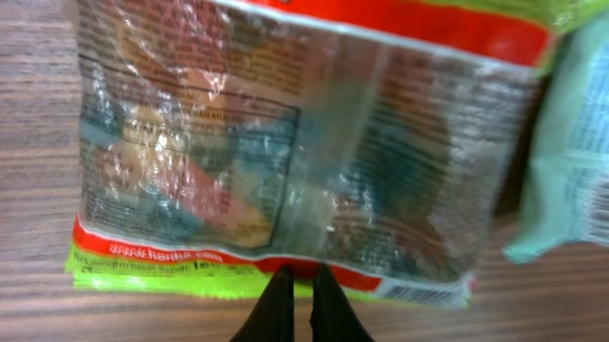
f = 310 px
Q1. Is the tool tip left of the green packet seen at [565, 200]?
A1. Yes

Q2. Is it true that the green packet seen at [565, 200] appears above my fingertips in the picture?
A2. Yes

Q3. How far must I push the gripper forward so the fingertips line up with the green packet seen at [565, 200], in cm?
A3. Approximately 1.5 centimetres

